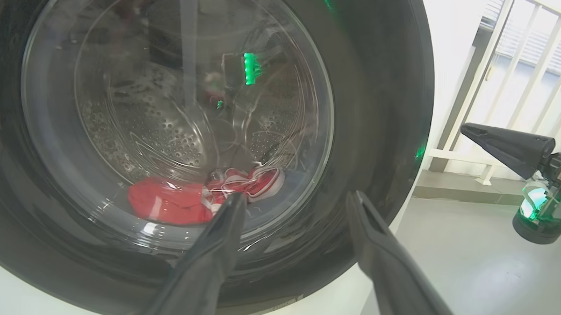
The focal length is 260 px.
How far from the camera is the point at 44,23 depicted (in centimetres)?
23.9

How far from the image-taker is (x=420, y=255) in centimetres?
93.6

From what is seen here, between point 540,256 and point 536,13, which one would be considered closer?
point 540,256

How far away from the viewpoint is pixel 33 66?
0.255m

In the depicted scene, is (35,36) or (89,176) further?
(89,176)

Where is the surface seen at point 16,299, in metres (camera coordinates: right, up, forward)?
(-0.341, -0.183, 0.324)

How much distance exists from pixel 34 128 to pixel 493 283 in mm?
1250

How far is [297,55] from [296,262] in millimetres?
245

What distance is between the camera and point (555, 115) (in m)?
1.557

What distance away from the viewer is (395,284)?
0.198ft

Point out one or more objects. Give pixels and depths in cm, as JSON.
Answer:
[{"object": "white railing", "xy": [542, 77], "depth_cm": 143.8}, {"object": "red clothes", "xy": [172, 205], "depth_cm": 36.7}]

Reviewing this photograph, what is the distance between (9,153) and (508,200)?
82.74 inches

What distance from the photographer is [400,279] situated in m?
0.060

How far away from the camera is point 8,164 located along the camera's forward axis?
253 mm

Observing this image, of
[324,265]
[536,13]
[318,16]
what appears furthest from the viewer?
[536,13]

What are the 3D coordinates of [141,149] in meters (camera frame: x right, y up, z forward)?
(-0.189, 0.009, 0.367)

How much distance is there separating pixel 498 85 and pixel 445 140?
0.450m

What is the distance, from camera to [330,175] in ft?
0.995
